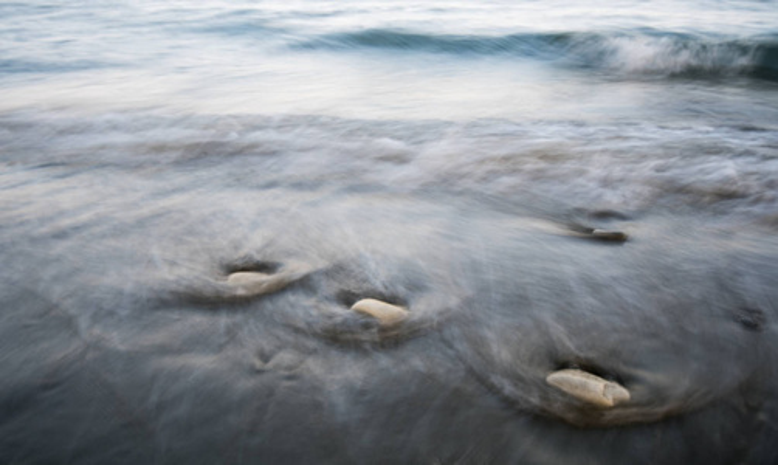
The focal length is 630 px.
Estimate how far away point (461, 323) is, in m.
1.325
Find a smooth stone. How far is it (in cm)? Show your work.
Position in the image: (589, 388)
Opposite edges: (546, 377), (628, 400)
Size in the image = sqrt((628 - 546)**2 + (400 - 377)**2) = 85 px
Real size ~ 15.0 cm
Distance from the camera = focal length * real size / size in the image = 630 * 15.0 / 85 = 111.2 cm
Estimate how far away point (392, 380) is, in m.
1.168
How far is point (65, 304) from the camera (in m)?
1.368
